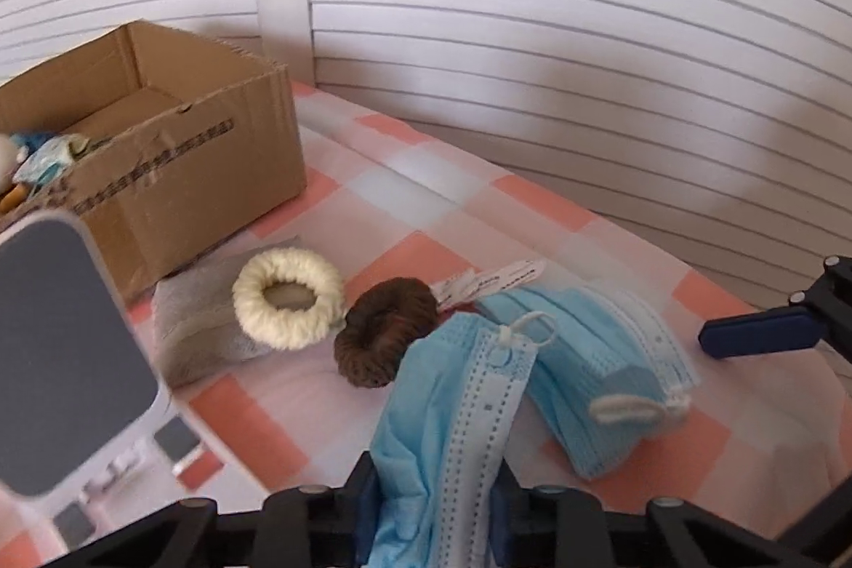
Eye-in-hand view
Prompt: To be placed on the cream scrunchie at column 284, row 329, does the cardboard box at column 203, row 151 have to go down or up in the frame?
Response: down

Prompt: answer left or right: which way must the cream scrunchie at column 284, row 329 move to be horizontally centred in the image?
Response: right

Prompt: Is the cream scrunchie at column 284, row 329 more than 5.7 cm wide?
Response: no

